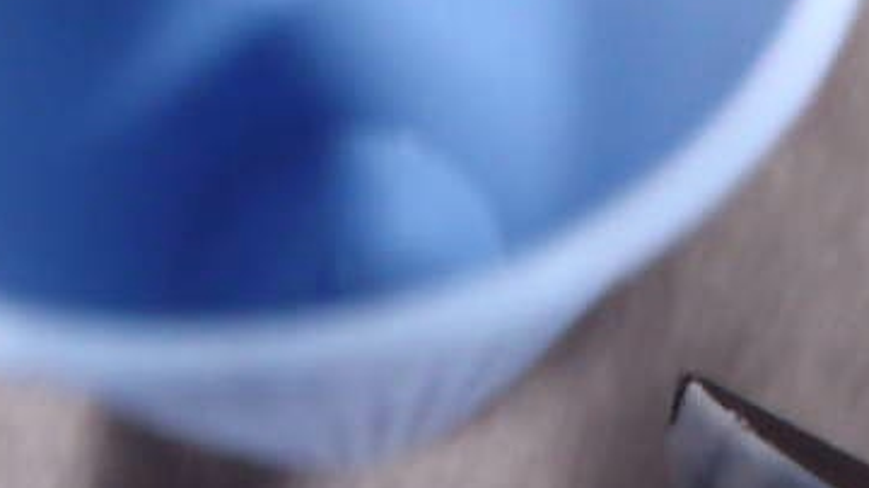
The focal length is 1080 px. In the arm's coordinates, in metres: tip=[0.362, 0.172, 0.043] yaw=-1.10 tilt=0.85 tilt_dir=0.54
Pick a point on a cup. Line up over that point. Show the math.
Cup: pixel (211, 22)
Spot straight below the gripper: (308, 457)
Offset right in the image ≈ -0.011 m
Offset up in the image ≈ 0.048 m
Image right, in the arm's axes = (cos(yaw), sin(yaw)) = (cos(-1.10), sin(-1.10)) = (0.454, -0.891)
Image up, in the arm's axes = (-sin(yaw), cos(yaw)) = (0.891, 0.454)
Move = offset right · image right + offset up · image up = -0.011 · (0.454, -0.891) + 0.048 · (0.891, 0.454) = (0.038, 0.032) m
Target = tip + move = (0.362, 0.172) + (0.038, 0.032) = (0.400, 0.204) m
Length of the move = √(0.038² + 0.032²) = 0.050 m
Lined up to begin with (within 0.02 m)? 0.050 ≥ 0.02, so no
